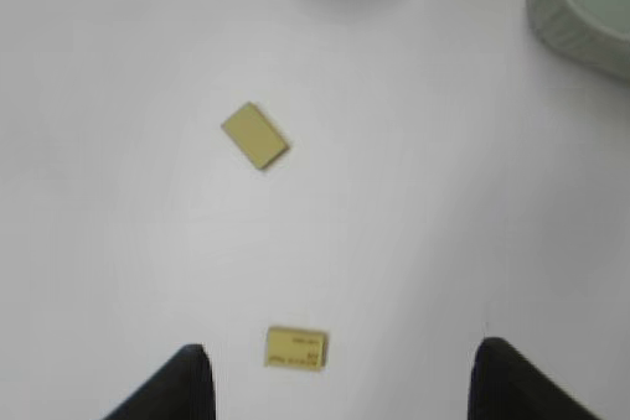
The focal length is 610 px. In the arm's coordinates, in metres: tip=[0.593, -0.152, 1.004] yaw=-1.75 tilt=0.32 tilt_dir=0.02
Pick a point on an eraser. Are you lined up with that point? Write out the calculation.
Eraser: pixel (297, 347)
Spot straight below the gripper: (361, 259)
Error right in the picture: about -0.036 m
Error up in the picture: about -0.049 m
Picture right, in the arm's axes = (cos(yaw), sin(yaw)) = (cos(-1.75), sin(-1.75)) = (-0.178, -0.984)
Picture up, in the arm's axes = (-sin(yaw), cos(yaw)) = (0.984, -0.178)
Move = error right * picture right + error up * picture up = -0.036 * (-0.178, -0.984) + (-0.049) * (0.984, -0.178) = (-0.042, 0.044) m
New position = tip + move = (0.593, -0.152) + (-0.042, 0.044) = (0.551, -0.108) m
Length of the move = sqrt((-0.042)^2 + 0.044^2) = 0.061 m
Lined up (within 0.02 m)? 0.061 >= 0.02, so no
